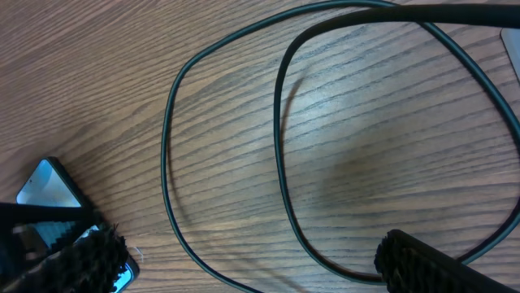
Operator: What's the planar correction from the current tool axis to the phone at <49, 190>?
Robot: 21.8 centimeters left, 8.4 centimeters down
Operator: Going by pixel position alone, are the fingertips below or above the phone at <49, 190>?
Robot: Below
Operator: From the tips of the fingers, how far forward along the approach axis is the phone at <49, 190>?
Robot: Approx. 15.5 centimeters
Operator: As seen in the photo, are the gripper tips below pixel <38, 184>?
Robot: Yes
